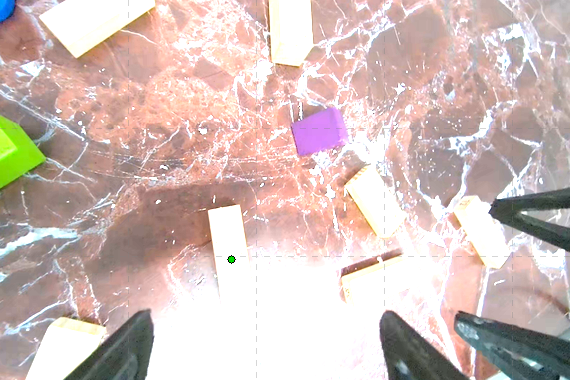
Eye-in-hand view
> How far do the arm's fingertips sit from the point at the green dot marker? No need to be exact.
10 cm
